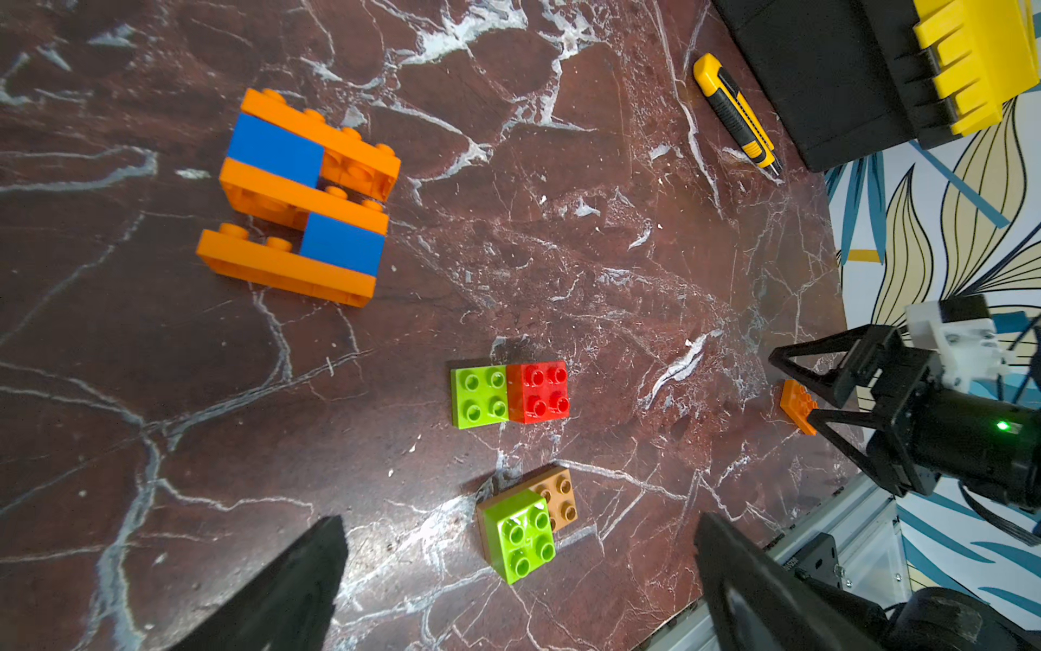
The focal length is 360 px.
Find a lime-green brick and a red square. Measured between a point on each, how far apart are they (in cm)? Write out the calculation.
Lime-green brick: pixel (518, 534), depth: about 19.4 cm
Red square: pixel (537, 383), depth: about 20.8 cm
Offset in the image plane: about 7.4 cm
Depth offset = 20.8 - 19.4 = 1.4 cm
Distance = sqrt(offset in the image plane^2 + depth offset^2) = sqrt(7.4^2 + 1.4^2) = 7.5 cm
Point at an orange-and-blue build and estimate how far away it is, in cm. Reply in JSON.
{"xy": [294, 161], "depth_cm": 15.6}
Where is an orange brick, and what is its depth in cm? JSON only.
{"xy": [359, 166], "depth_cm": 17.3}
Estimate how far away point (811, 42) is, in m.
0.380
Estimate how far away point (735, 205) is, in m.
0.390
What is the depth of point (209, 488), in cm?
15.6
